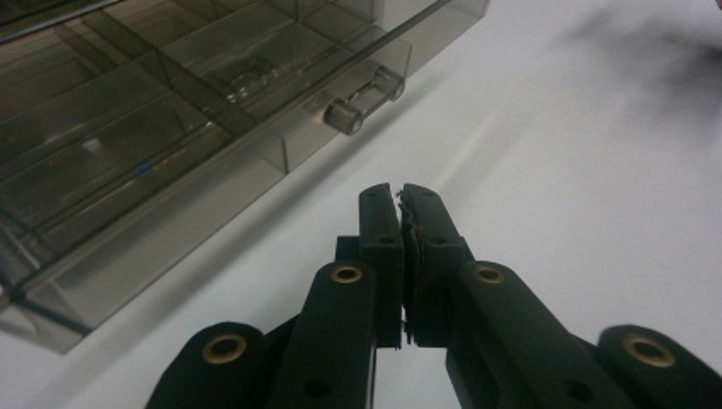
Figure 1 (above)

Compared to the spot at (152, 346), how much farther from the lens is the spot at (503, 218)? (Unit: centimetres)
about 4.9 cm
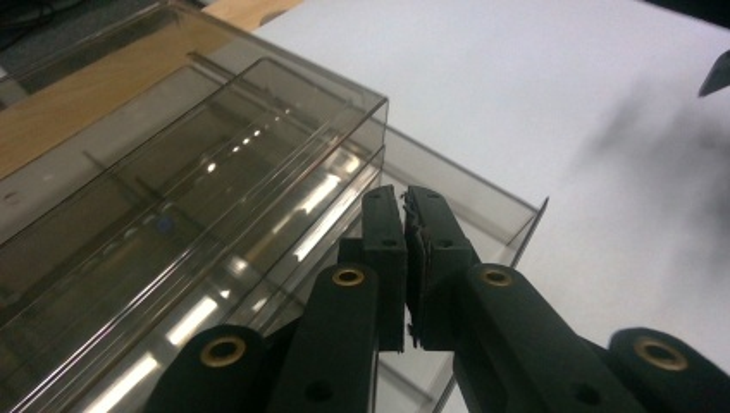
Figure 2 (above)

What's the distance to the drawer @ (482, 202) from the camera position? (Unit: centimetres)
about 25.1 cm
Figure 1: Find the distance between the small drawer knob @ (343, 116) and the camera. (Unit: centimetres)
about 12.4 cm
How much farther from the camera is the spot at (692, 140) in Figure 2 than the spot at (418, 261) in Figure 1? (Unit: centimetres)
21.0 cm
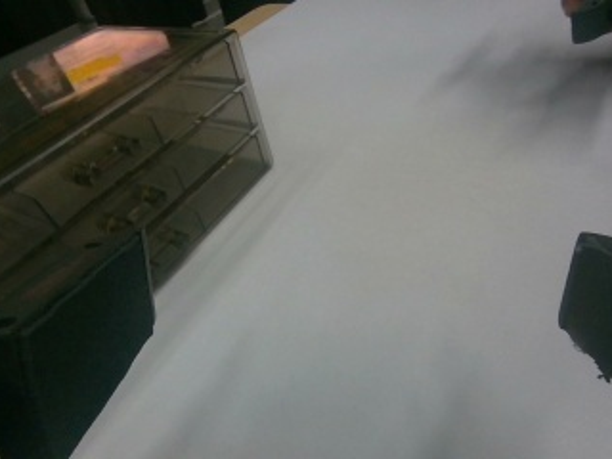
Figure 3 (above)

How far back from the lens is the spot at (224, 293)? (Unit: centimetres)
about 24.8 cm
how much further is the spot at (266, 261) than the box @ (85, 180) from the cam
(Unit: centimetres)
about 5.8 cm
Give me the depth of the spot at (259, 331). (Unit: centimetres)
about 22.6 cm
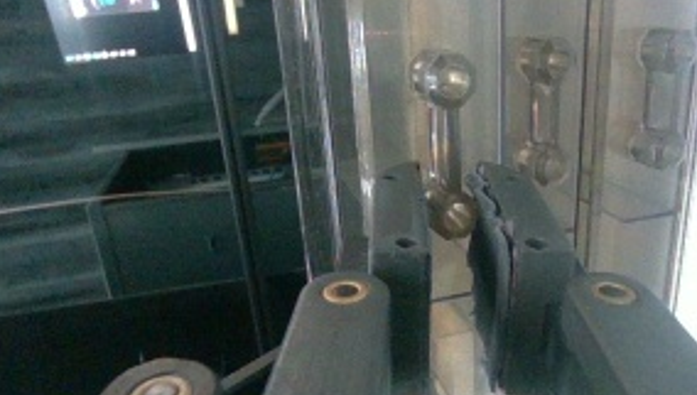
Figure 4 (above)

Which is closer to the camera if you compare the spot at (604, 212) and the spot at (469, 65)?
the spot at (469, 65)
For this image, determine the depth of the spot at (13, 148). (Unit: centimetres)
about 185.0 cm
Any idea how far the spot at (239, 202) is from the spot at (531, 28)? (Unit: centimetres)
about 103.3 cm
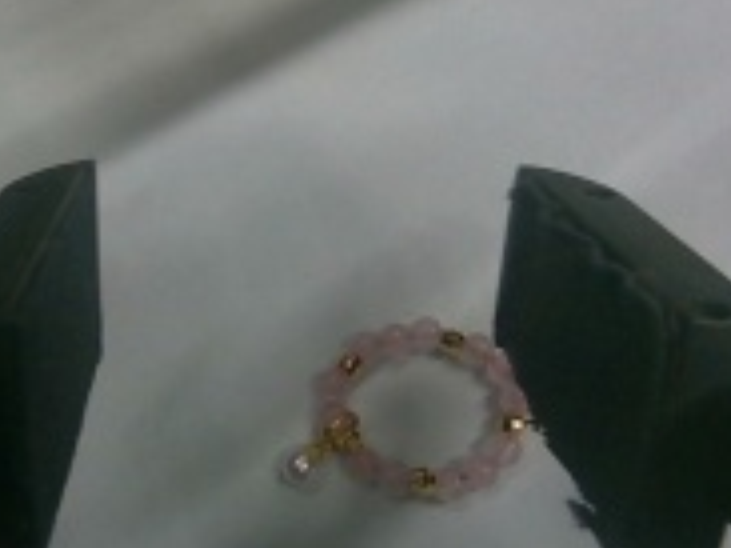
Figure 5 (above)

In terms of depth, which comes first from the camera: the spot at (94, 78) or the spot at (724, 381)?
the spot at (724, 381)
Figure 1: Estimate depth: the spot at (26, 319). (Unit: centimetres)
about 7.8 cm
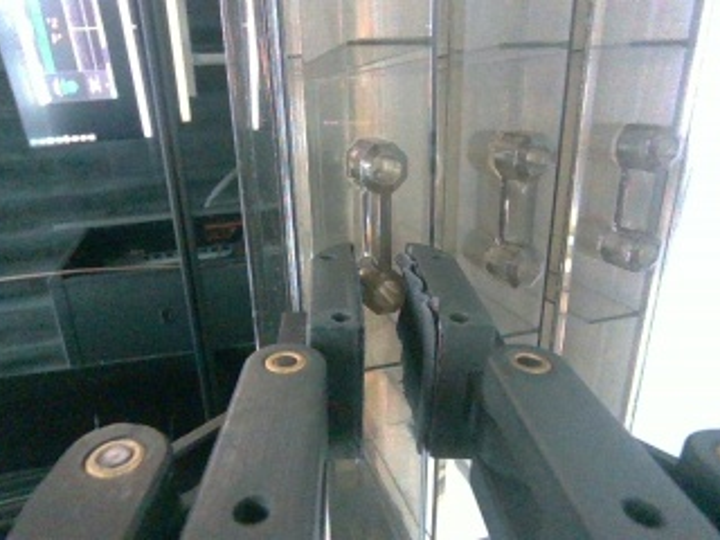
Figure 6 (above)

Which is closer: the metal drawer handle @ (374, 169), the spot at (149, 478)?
the spot at (149, 478)
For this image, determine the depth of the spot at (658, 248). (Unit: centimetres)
about 11.2 cm
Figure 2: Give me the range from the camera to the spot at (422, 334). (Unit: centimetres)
about 8.0 cm
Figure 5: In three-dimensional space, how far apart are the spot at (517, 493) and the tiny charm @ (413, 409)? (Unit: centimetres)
about 1.7 cm
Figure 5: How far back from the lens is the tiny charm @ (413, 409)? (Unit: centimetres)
about 12.6 cm
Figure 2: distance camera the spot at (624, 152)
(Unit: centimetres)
about 28.2 cm
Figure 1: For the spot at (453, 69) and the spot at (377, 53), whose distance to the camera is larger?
the spot at (453, 69)
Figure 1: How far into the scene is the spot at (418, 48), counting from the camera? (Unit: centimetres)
about 15.3 cm
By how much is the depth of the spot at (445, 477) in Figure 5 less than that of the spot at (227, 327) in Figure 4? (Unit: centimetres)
114.1 cm
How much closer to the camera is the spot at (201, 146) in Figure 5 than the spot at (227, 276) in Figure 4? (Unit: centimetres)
131.8 cm
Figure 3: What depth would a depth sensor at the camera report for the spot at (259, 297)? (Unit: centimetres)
about 24.2 cm
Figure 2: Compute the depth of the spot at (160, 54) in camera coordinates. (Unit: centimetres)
about 19.2 cm
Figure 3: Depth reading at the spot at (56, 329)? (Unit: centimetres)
about 6.2 cm
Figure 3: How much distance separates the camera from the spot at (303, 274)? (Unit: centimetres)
about 24.9 cm
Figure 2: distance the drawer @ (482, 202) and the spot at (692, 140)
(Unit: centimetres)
about 18.9 cm
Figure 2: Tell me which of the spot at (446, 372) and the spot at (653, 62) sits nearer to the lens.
the spot at (446, 372)
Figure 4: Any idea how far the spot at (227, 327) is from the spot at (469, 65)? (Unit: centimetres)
about 124.7 cm
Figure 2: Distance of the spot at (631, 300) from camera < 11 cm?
no
